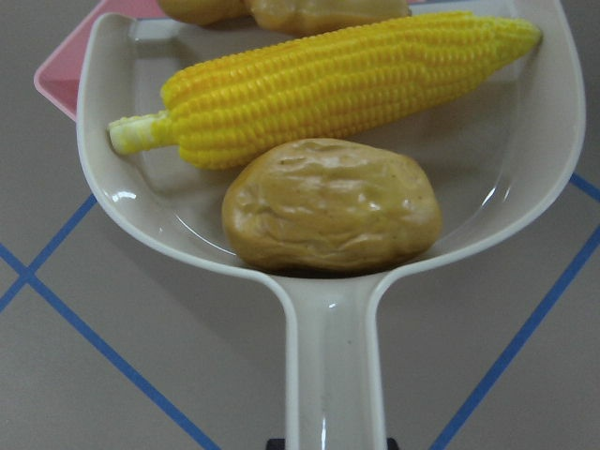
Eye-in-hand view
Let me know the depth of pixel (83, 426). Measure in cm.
41cm

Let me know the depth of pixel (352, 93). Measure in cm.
19cm

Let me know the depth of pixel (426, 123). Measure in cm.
22cm

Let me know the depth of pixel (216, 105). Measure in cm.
18cm

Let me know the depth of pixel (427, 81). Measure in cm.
19cm

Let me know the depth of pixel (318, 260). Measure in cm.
17cm

